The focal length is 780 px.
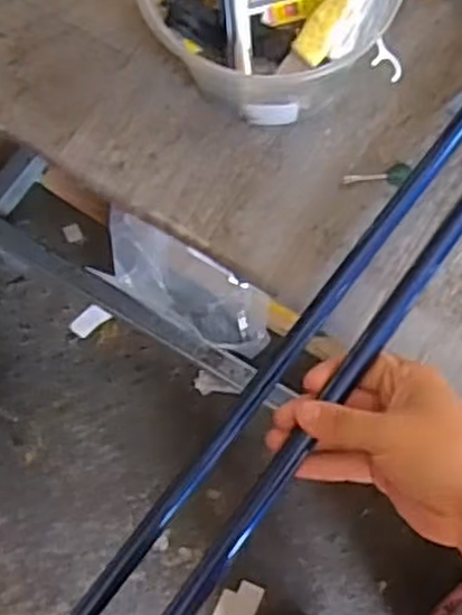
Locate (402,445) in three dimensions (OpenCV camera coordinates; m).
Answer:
(0.084, 0.068, 0.376)

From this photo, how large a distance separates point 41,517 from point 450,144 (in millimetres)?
983

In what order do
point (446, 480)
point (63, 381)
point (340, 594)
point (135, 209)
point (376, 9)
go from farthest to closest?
1. point (63, 381)
2. point (340, 594)
3. point (135, 209)
4. point (376, 9)
5. point (446, 480)

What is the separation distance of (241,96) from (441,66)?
155mm

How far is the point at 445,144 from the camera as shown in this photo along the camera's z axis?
53.6 centimetres

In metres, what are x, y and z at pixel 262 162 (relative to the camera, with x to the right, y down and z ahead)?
(0.023, -0.102, 0.562)

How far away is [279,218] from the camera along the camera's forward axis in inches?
21.57

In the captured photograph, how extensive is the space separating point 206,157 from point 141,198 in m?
0.06

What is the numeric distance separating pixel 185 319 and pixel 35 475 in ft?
1.25

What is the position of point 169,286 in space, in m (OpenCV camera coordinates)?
(-0.093, -0.030, 1.213)

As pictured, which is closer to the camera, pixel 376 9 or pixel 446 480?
pixel 446 480

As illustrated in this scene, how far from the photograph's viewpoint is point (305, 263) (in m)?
0.53

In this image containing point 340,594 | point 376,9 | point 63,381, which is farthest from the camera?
point 63,381

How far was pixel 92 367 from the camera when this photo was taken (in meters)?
1.35

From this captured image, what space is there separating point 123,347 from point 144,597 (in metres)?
0.42

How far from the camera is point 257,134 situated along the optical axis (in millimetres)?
571

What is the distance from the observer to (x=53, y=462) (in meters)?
1.31

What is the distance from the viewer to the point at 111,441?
4.324ft

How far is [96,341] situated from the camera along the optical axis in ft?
4.50

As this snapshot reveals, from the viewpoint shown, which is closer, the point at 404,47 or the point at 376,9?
the point at 376,9

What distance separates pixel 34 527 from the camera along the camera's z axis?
4.182ft

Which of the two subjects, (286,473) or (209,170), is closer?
(286,473)

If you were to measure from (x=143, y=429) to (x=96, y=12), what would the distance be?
86.1 centimetres
